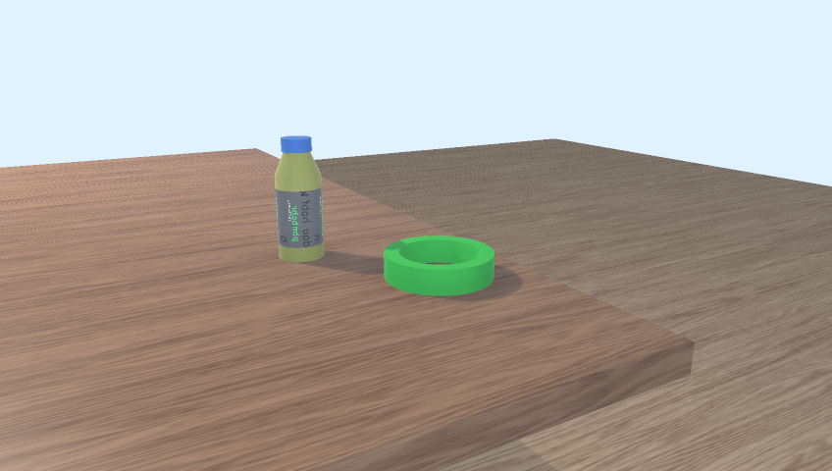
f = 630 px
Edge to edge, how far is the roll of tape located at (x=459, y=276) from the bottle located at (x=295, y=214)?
around 78 mm
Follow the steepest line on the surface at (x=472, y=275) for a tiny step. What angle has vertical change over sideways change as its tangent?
around 90 deg
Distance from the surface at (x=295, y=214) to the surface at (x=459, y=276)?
around 181 mm
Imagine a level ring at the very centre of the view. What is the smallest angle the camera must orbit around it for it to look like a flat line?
around 16 deg
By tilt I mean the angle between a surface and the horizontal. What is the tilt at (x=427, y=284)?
around 90 deg
